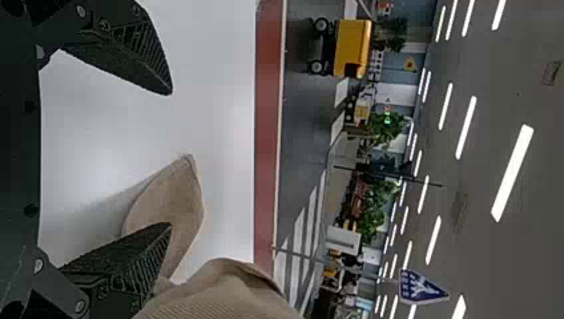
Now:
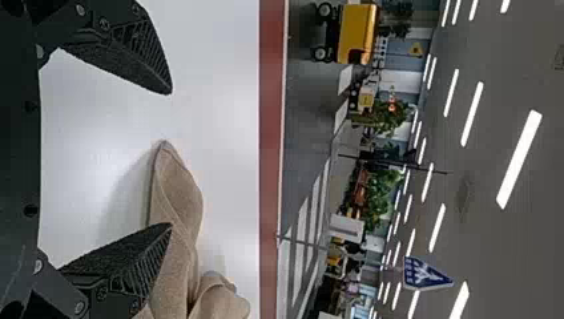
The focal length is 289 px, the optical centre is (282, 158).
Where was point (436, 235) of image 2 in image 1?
[433, 248]
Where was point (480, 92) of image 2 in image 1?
[474, 106]
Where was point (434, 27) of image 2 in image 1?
[428, 42]
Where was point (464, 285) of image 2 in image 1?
[461, 298]
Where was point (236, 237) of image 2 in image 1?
[230, 250]
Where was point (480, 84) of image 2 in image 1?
[474, 98]
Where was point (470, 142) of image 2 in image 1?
[464, 156]
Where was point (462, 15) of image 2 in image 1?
[455, 31]
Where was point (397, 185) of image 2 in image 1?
[393, 197]
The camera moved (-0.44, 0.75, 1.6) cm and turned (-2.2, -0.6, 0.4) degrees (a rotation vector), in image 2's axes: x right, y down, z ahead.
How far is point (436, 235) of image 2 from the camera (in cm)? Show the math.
Match in image 1: (433, 248)
Lens distortion: small
Corrected for the turn = (433, 248) rotated by (2.2, 0.6, -0.4) degrees = (436, 235)
Disparity in x = 436 - 436 = 0 px, too small to triangulate
Depth by eye ≈ 657.9 cm
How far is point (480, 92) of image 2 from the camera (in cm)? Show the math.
Match in image 1: (474, 106)
Lens distortion: small
Corrected for the turn = (474, 106) rotated by (2.2, 0.6, -0.4) degrees = (480, 93)
Disparity in y = 93 - 92 = 1 px, too small to triangulate
Depth by eye ≈ 529.1 cm
